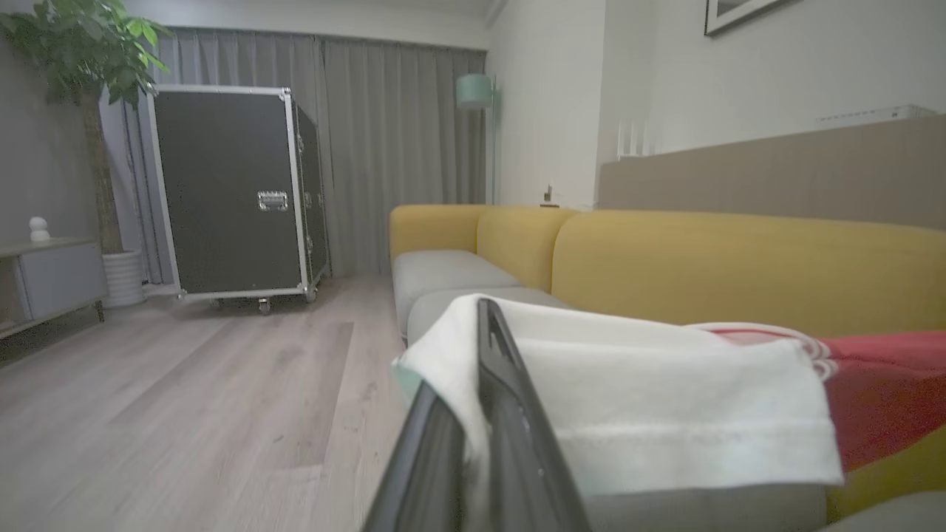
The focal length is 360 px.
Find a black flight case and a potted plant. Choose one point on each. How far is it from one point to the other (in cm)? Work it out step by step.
Black flight case: pixel (230, 193), depth ≈ 198.0 cm
Potted plant: pixel (89, 52), depth ≈ 189.2 cm
Gap across the image ≈ 116.1 cm
Depth gap = 198.0 - 189.2 = 8.8 cm
Straight-line distance = √(gap across the image² + depth gap²) = √(116.1² + 8.8²) = 116.4 cm
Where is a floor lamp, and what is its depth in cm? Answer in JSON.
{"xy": [473, 91], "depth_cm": 274.6}
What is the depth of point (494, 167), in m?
3.21
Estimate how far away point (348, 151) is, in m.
3.11
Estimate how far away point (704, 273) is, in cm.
79.3
